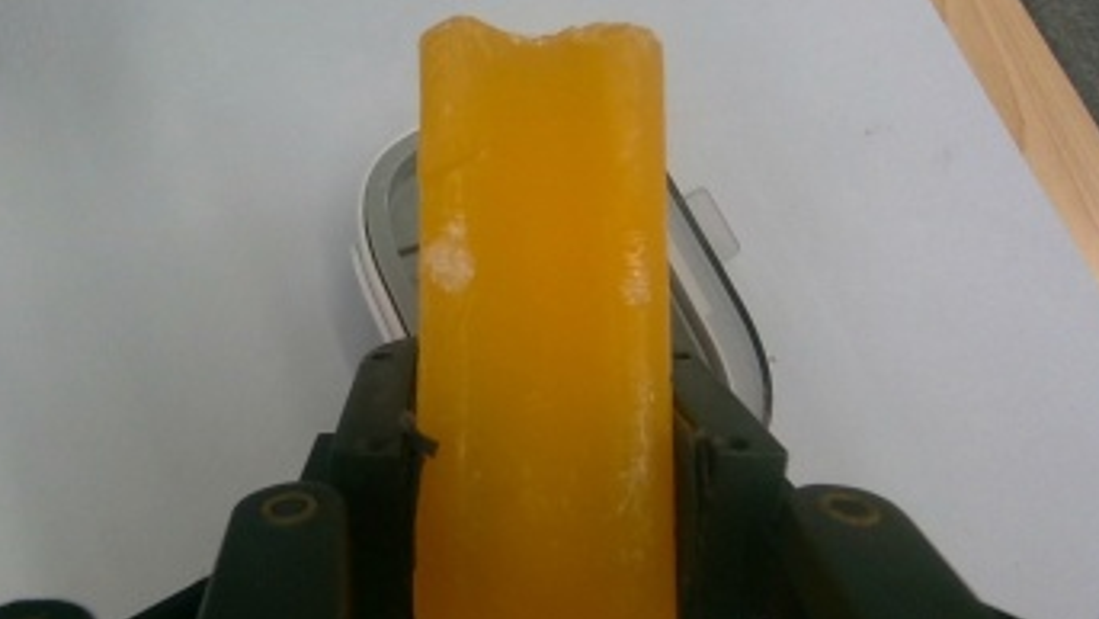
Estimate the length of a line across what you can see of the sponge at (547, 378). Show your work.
Physical size ≈ 3.0 cm
Endpoints: (418, 378), (671, 378)
Apparent size = 671 − 418 = 253 px
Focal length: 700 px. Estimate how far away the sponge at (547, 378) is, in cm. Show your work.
Distance from the camera = focal length × physical size ÷ apparent size = 700 × 3.0 ÷ 253 = 8.3 cm
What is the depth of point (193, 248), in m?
0.23
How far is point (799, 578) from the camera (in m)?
0.07
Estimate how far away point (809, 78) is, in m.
0.26
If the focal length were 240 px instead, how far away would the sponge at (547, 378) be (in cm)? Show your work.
Distance from the camera = focal length × physical size ÷ apparent size = 240 × 3.0 ÷ 253 = 2.8 cm
